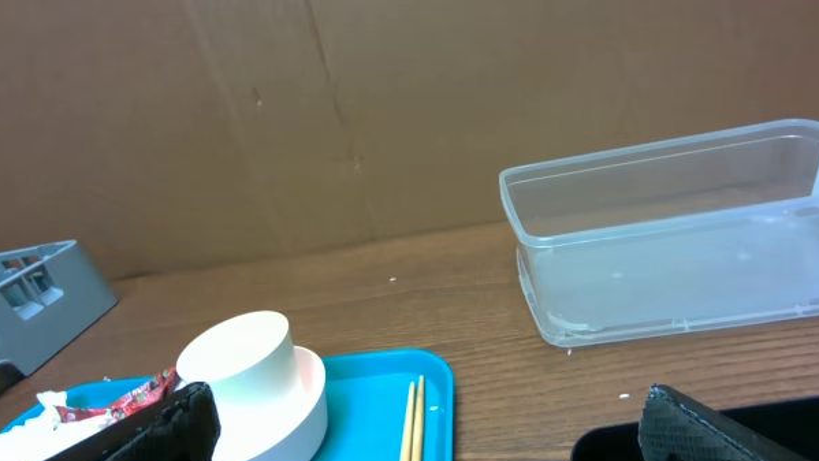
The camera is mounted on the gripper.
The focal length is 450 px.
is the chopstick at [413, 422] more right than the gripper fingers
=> no
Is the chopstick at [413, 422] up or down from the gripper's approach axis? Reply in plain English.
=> In the gripper's own frame, the vertical direction toward the chopstick at [413, 422] is down.
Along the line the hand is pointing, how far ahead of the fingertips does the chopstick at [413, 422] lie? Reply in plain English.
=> Counting only the direction the gripper points, the chopstick at [413, 422] is ahead of the jaw tips by 6.7 in.
